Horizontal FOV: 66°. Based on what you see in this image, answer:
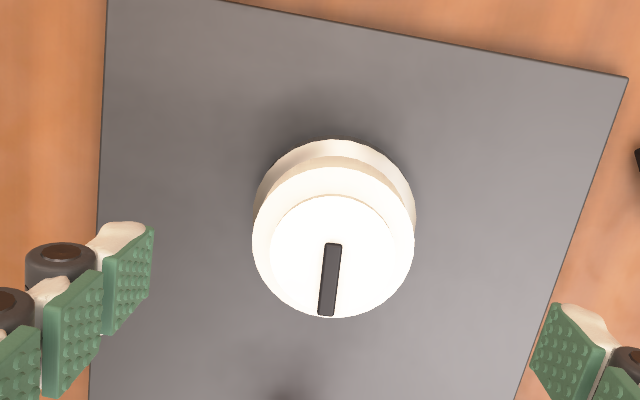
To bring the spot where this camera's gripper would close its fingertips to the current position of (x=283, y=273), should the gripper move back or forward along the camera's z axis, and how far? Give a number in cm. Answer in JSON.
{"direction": "forward", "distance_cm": 7.8}

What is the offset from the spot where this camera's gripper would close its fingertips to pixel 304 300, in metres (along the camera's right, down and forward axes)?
(-0.015, 0.017, 0.081)

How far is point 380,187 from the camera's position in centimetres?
22.1

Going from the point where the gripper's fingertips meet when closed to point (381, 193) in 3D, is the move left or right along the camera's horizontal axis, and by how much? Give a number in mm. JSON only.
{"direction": "right", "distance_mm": 19}

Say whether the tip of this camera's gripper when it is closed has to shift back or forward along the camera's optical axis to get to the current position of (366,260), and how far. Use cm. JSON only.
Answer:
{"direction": "forward", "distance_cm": 7.4}

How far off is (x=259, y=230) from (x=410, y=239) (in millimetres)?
70

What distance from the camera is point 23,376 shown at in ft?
0.28

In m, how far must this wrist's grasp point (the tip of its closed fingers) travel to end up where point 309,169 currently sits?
0.09

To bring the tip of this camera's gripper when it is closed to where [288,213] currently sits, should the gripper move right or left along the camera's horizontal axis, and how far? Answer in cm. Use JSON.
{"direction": "left", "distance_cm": 2.2}

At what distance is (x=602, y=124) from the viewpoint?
26.0 centimetres

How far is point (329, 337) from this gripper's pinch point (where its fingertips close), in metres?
0.17

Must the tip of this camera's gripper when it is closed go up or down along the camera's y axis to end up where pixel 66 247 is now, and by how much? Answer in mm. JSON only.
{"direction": "up", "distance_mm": 17}

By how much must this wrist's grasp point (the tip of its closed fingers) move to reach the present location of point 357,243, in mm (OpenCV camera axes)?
(9, -10, 72)

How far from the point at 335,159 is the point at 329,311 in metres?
0.07

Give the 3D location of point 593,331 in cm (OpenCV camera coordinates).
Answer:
(7.1, 3.4, 12.8)

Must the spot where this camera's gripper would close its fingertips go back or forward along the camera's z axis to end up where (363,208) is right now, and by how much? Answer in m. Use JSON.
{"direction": "forward", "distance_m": 0.067}

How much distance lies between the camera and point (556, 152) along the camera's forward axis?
265 millimetres

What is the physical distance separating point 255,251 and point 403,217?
2.78 inches

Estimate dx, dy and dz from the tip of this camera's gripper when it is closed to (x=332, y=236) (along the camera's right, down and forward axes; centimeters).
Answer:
(-0.2, -1.3, 7.1)

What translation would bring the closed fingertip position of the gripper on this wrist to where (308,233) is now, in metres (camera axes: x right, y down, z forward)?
(-0.013, -0.014, 0.071)
